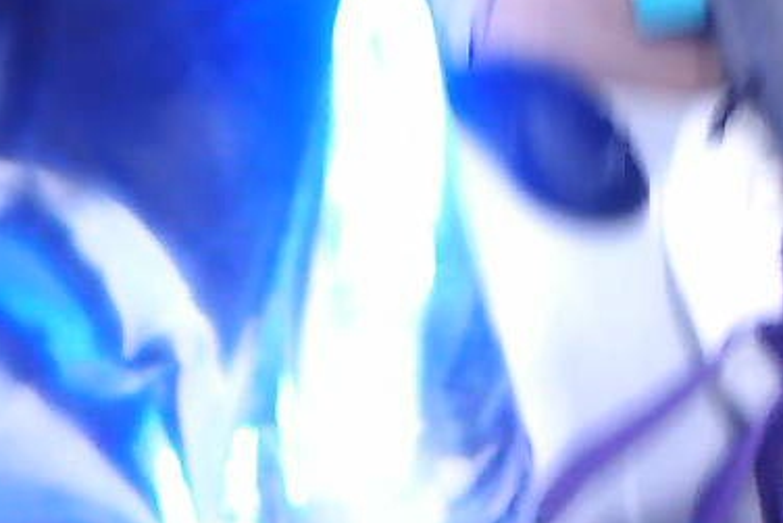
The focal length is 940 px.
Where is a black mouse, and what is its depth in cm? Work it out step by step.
Location: (546, 126)
Edge pixels: (511, 170), (590, 94)
Apparent size = √((590 - 511)² + (170 - 94)²) = 110 px
Physical size ≈ 5.2 cm
Distance from the camera = focal length × physical size / apparent size = 940 × 5.2 / 110 = 44.4 cm
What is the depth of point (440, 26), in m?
0.556
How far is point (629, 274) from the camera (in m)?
0.394
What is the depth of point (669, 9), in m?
0.495
